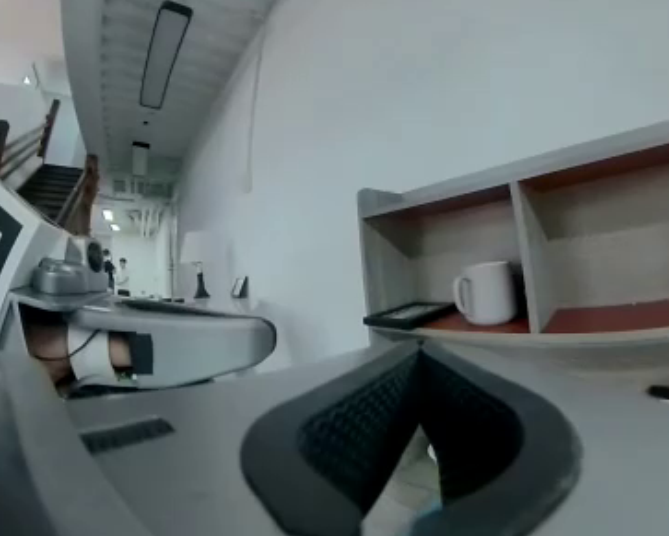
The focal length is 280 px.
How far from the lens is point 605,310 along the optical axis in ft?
0.917

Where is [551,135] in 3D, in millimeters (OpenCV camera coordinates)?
(345, -211, 323)

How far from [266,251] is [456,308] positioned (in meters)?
0.938

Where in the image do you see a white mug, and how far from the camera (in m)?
(485, 291), 0.368 m

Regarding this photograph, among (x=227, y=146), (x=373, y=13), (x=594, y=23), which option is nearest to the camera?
(x=594, y=23)

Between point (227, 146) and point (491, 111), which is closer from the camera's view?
point (491, 111)

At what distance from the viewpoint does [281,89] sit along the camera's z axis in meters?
1.185

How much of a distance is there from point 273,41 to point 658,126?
1.824 m

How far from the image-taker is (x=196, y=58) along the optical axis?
199.9cm

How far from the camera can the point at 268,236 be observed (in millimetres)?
1257

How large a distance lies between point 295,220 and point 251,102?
1.008 metres

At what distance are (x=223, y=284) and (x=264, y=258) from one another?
2.380 feet

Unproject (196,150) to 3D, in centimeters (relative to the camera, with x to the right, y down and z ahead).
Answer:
(-163.5, -124.3, 304.5)

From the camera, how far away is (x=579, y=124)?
0.282 metres

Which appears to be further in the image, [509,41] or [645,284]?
[509,41]

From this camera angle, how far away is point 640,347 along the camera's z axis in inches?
9.99

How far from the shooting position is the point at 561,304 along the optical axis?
35.0 centimetres

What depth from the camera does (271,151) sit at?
122.9 cm
